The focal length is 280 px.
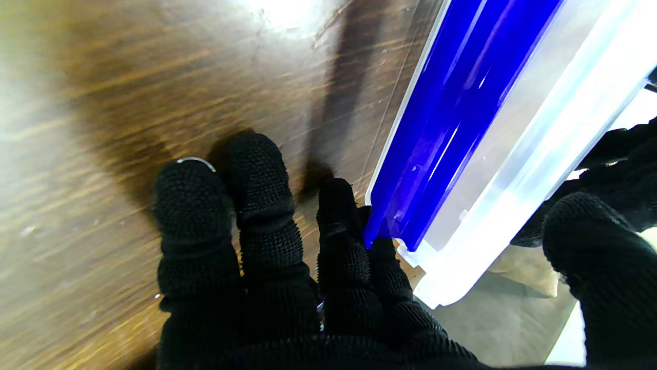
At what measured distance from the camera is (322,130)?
0.375 ft

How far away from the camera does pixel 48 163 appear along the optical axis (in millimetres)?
62

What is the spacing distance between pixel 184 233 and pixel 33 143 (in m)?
0.037

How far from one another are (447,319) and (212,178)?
18.95 inches

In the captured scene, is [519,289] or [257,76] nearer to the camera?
[257,76]

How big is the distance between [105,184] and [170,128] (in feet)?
0.072

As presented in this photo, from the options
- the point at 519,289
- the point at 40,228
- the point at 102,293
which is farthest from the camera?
the point at 519,289

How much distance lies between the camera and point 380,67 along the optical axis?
0.377 ft

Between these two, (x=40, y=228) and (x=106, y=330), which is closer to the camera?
(x=40, y=228)

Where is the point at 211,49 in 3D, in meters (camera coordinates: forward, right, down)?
(0.070, -0.031, -0.034)

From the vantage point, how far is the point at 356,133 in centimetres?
13.1

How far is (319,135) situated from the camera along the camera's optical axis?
0.376 feet

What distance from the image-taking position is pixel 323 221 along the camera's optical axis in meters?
0.125

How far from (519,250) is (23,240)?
652 millimetres

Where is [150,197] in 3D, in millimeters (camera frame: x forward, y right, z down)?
(83, -55, 5)

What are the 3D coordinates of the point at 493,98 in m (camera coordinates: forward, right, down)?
(0.093, 0.052, -0.028)

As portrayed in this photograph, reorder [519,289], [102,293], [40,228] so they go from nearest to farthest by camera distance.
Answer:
[40,228] < [102,293] < [519,289]

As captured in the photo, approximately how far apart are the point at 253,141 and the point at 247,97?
0.013 m

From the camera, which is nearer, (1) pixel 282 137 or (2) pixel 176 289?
(2) pixel 176 289

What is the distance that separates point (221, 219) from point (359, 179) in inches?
3.55

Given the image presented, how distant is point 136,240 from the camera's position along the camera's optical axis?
8.8cm

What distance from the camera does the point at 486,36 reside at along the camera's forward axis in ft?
0.280

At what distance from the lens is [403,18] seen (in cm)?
10.8
